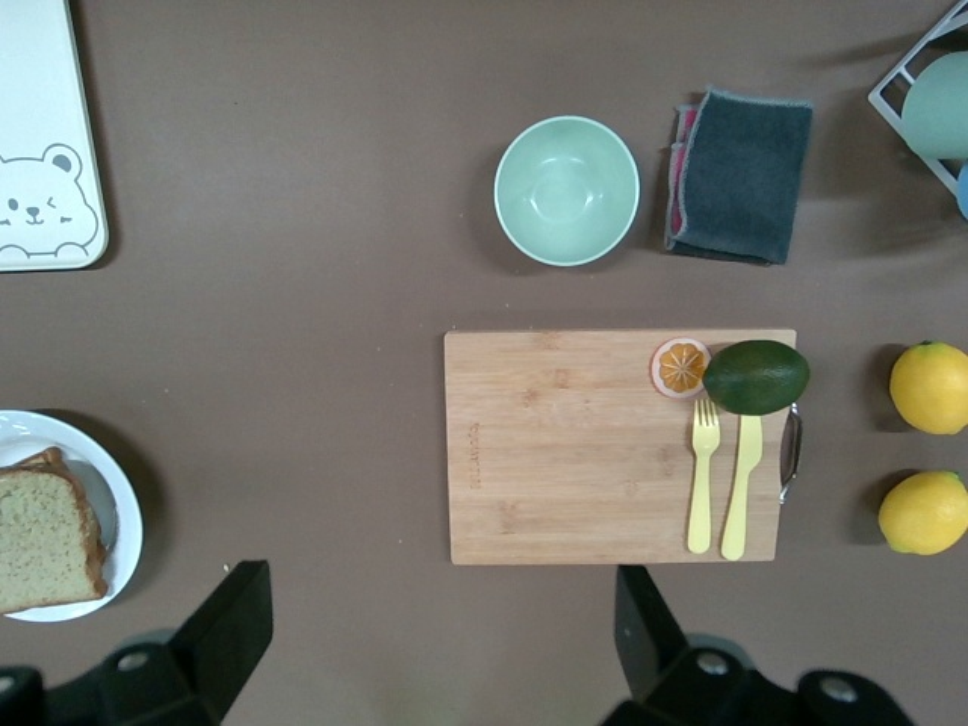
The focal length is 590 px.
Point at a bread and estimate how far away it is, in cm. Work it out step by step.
Position in the image: (47, 537)
Opposite edges: (53, 446), (53, 604)
Apparent span = 604 − 446 = 158 px
Physical span ≈ 15.1 cm
Depth = focal length × physical span / apparent span = 590 × 15.1 / 158 = 56.4 cm
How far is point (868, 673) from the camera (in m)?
0.629
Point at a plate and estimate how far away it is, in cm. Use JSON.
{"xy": [121, 522], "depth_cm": 58.0}
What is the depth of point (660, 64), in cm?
51.5
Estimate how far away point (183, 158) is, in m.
0.536
